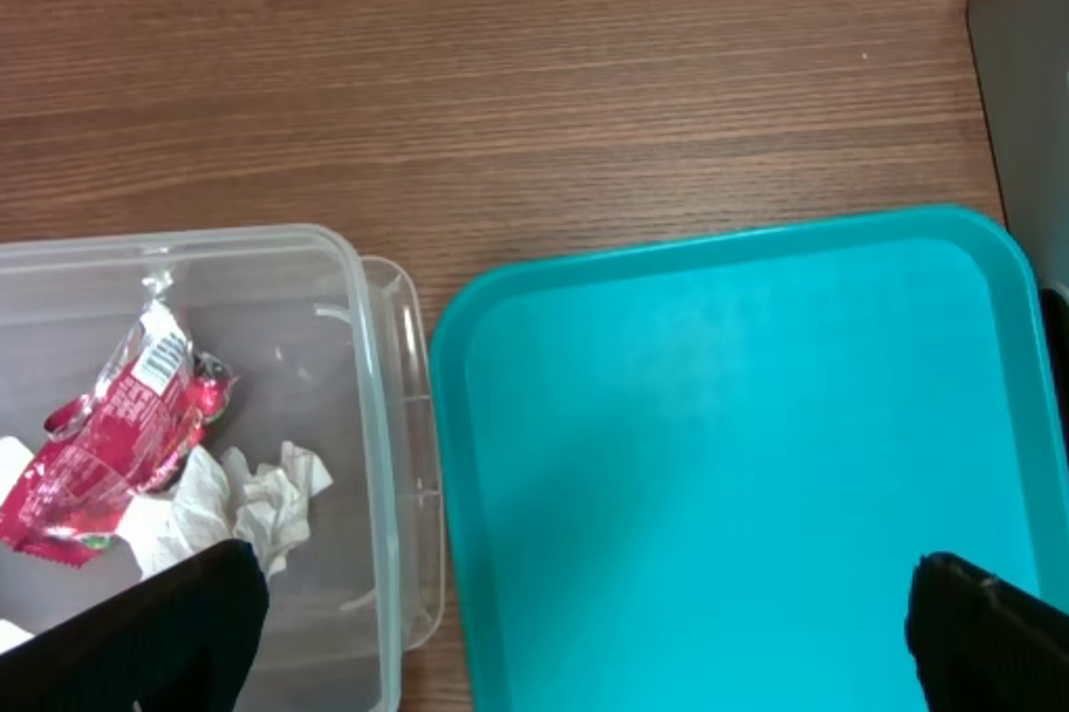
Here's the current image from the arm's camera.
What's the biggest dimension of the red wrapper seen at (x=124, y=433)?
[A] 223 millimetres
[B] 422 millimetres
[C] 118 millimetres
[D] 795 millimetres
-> C
